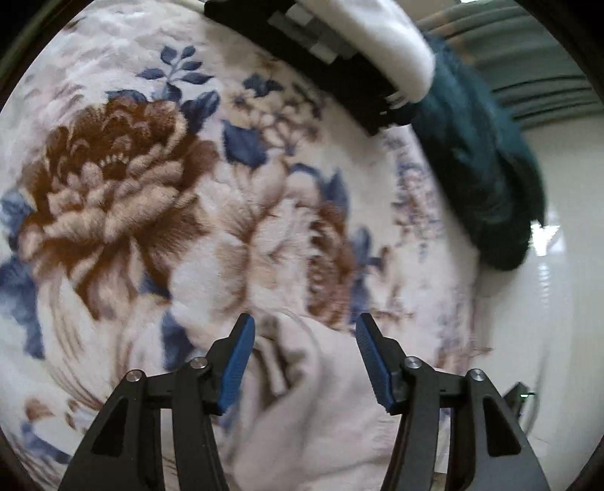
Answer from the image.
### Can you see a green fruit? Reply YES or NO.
NO

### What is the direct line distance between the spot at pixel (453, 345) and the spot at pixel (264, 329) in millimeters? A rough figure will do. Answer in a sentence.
That's roughly 568 mm.

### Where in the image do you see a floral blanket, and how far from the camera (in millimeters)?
(124, 189), 110 mm

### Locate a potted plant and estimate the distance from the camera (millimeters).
No potted plant in view, so I can't say.

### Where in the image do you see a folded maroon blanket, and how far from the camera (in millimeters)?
There isn't a folded maroon blanket in this view.

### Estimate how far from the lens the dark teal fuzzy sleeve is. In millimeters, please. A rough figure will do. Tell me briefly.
Roughly 379 mm.

